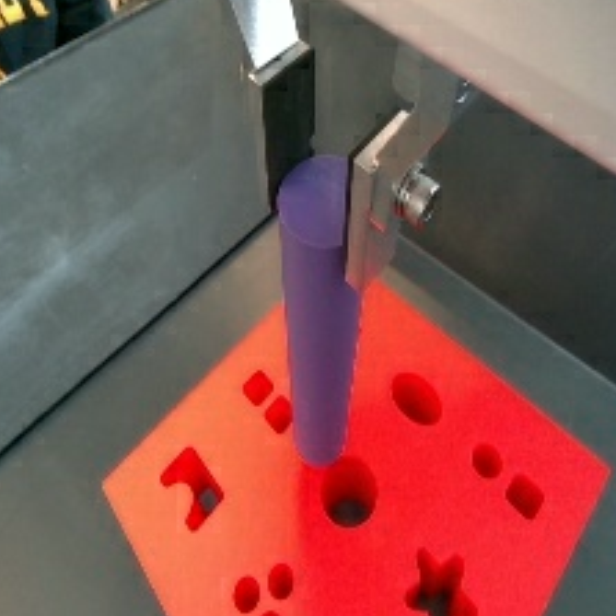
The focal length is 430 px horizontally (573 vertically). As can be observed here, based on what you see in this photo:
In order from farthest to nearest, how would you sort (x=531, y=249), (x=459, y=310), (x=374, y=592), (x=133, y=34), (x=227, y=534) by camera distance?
1. (x=133, y=34)
2. (x=459, y=310)
3. (x=531, y=249)
4. (x=227, y=534)
5. (x=374, y=592)

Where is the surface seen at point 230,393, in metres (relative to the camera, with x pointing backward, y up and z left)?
(-0.305, -0.046, 0.055)

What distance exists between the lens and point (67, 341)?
0.377 meters

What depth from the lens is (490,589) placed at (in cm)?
22.8

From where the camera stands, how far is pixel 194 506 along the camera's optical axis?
0.270 meters

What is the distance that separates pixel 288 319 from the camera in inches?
6.99

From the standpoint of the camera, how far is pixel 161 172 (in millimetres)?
432

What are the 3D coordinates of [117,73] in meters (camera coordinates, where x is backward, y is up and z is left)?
(-0.425, 0.176, 0.190)

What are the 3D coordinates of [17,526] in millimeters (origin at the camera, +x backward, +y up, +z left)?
(-318, -124, 219)

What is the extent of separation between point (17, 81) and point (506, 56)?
44.9 centimetres

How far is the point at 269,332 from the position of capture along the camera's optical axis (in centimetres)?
33.1

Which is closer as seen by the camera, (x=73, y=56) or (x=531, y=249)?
(x=531, y=249)

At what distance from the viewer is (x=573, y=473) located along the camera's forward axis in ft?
0.839

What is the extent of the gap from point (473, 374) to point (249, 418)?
0.508 feet

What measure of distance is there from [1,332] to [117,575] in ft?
0.618

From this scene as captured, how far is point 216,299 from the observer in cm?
41.9

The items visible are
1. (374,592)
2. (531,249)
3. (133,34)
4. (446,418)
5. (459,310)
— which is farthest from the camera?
(133,34)

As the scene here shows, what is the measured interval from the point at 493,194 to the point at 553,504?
0.636ft

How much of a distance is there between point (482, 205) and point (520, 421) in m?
0.155

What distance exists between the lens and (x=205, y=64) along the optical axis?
0.468 m

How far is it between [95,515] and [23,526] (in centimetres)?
5.6

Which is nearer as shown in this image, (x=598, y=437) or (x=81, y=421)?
(x=598, y=437)

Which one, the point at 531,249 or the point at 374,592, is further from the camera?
the point at 531,249
